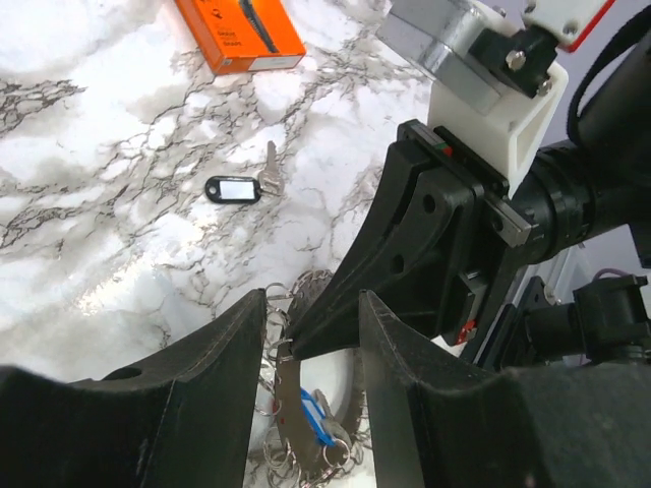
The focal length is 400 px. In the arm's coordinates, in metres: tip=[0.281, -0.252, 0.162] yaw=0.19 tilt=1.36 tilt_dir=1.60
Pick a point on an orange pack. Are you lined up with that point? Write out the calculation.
Orange pack: at (240, 35)
Where the gripper would land, going straight down: (185, 355)
Error right in the image ≈ -0.004 m
Error up in the image ≈ 0.267 m
Image right, in the arm's axes = (cos(yaw), sin(yaw)) = (cos(0.19), sin(0.19)) = (0.982, 0.189)
Image up, in the arm's axes = (-sin(yaw), cos(yaw)) = (-0.189, 0.982)
Move = error right × image right + error up × image up = -0.004 × (0.982, 0.189) + 0.267 × (-0.189, 0.982) = (-0.054, 0.261) m
New position = tip + move = (0.281, -0.252) + (-0.054, 0.261) = (0.227, 0.009) m
Distance to move = √((-0.054)² + 0.261²) = 0.267 m
Lined up (within 0.02 m)? 0.267 ≥ 0.02, so no
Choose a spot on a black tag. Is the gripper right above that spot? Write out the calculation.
Black tag: at (222, 188)
Where the gripper would land, going straight down: (185, 355)
Error right in the image ≈ 0.007 m
Error up in the image ≈ 0.127 m
Image right, in the arm's axes = (cos(yaw), sin(yaw)) = (cos(0.19), sin(0.19)) = (0.982, 0.189)
Image up, in the arm's axes = (-sin(yaw), cos(yaw)) = (-0.189, 0.982)
Move = error right × image right + error up × image up = 0.007 × (0.982, 0.189) + 0.127 × (-0.189, 0.982) = (-0.017, 0.126) m
New position = tip + move = (0.281, -0.252) + (-0.017, 0.126) = (0.264, -0.126) m
Distance to move = √((-0.017)² + 0.126²) = 0.127 m
Lined up (within 0.02 m)? 0.127 ≥ 0.02, so no
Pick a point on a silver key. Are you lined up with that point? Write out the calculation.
Silver key: at (272, 185)
Where the gripper would land, going straight down: (185, 355)
Error right in the image ≈ 0.051 m
Error up in the image ≈ 0.148 m
Image right, in the arm's axes = (cos(yaw), sin(yaw)) = (cos(0.19), sin(0.19)) = (0.982, 0.189)
Image up, in the arm's axes = (-sin(yaw), cos(yaw)) = (-0.189, 0.982)
Move = error right × image right + error up × image up = 0.051 × (0.982, 0.189) + 0.148 × (-0.189, 0.982) = (0.022, 0.155) m
New position = tip + move = (0.281, -0.252) + (0.022, 0.155) = (0.303, -0.097) m
Distance to move = √(0.022² + 0.155²) = 0.157 m
Lined up (within 0.02 m)? 0.157 ≥ 0.02, so no
